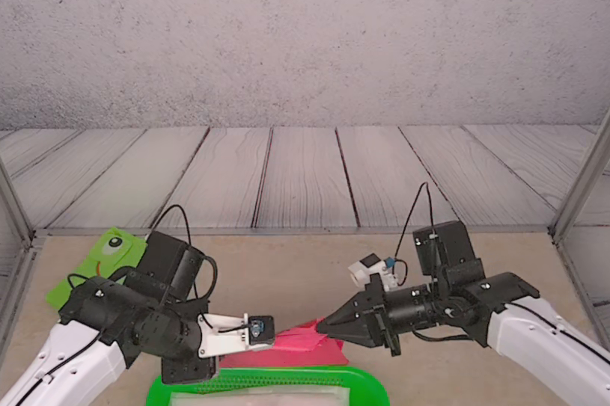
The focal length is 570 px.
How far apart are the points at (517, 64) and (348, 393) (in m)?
0.640
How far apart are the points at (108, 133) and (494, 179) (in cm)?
79.0
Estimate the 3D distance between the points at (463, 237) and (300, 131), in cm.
49.7
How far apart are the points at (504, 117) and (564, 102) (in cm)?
10.4
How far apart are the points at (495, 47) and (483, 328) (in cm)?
58.6
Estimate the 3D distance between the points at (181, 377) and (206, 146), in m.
0.570
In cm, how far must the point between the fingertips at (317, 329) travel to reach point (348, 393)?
17.8
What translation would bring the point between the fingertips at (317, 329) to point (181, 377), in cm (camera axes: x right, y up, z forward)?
-17.3, -4.9, -9.1
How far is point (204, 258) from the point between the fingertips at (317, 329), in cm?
22.0
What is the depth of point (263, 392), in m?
0.902
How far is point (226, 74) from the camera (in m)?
0.998
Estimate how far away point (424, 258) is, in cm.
70.3
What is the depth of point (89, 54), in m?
0.970
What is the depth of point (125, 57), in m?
0.974
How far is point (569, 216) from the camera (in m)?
1.210
